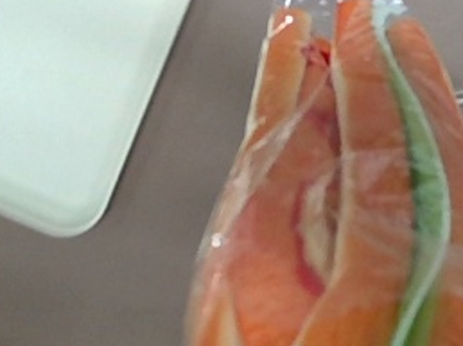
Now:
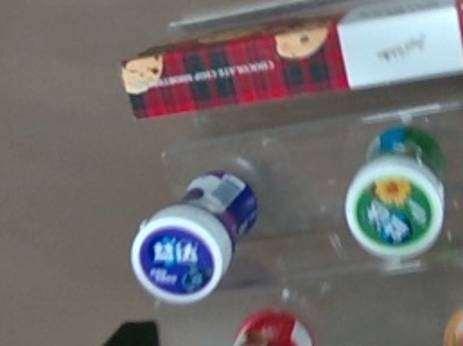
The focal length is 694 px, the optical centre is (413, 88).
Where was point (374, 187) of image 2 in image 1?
out of view
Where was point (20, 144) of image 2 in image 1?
[197, 237]
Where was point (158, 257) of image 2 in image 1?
out of view
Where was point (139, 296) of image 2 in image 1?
out of view
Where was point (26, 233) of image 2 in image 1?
hidden
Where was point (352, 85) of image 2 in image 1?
out of view
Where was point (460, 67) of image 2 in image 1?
out of view
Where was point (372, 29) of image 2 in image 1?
out of view
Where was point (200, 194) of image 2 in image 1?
out of view
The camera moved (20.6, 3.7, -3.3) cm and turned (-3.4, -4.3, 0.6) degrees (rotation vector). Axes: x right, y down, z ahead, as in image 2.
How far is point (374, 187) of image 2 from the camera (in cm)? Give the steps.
In image 1: out of view, so can't triangulate
Estimated depth ≈ 38.2 cm
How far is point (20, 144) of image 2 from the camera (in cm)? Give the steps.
In image 1: (197, 237)
Lens distortion: small
Without the rotation = (197, 237) rotated by (3.4, 4.3, -0.6) degrees = (256, 194)
Shift in x = 256 - 20 = 236 px
Pixels from centre = 256 - 413 = -157 px
Depth = (focal length * move right - pixels from centre * move ahead) / shift = (694 * 20.6 - (-157) * (-3.3)) / 236 = (14296.4 - 518.1) / 236 = 13778.3 / 236 = 58.4 cm
